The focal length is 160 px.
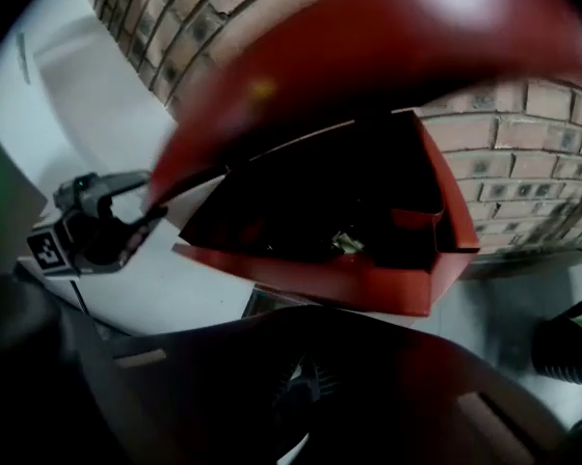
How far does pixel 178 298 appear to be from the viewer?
17.31 inches

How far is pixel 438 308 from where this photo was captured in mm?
372

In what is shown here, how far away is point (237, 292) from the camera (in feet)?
2.023

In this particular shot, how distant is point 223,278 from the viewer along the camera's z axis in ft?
1.878

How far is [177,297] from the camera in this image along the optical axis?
43.8 centimetres

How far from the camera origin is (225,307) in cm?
57.0

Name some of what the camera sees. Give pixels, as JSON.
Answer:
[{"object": "red fire extinguisher box", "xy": [392, 280]}]

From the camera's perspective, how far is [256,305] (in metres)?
0.654

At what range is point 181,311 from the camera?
1.446 ft
